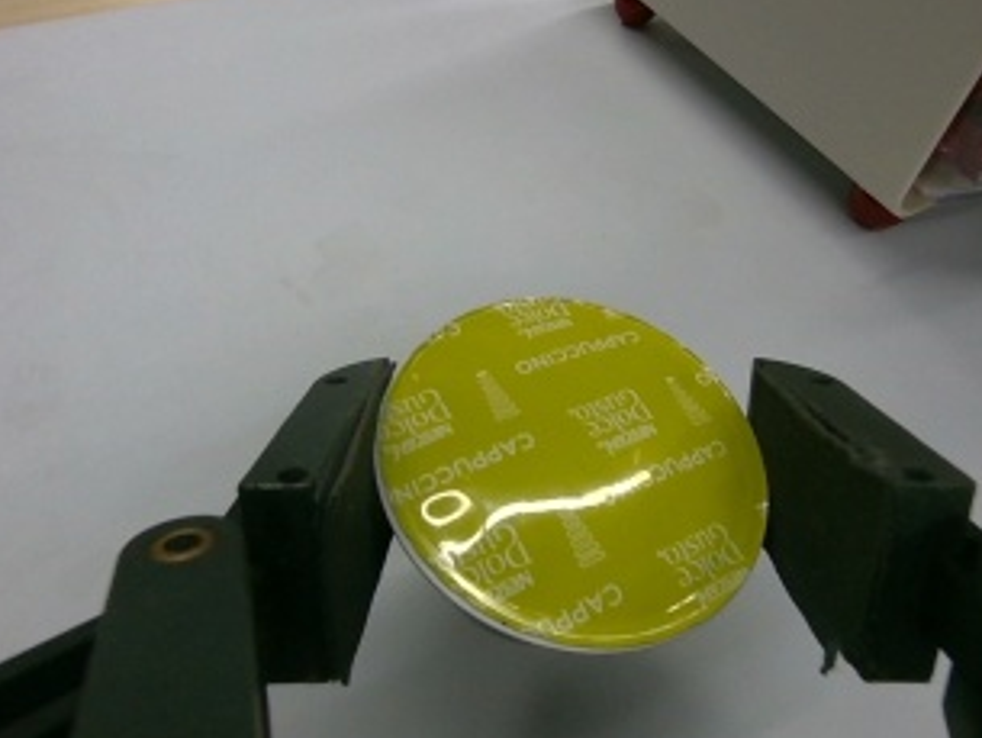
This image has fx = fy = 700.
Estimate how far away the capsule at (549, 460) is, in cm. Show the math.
Actual size ~ 5.0 cm
Edges: (406, 364), (738, 586)
Apparent size = sqrt((738 - 406)**2 + (586 - 364)**2) = 399 px
Depth = focal length * actual size / apparent size = 700 * 5.0 / 399 = 8.8 cm
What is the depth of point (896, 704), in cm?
12.5
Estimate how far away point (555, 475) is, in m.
0.087
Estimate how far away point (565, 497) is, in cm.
8.6
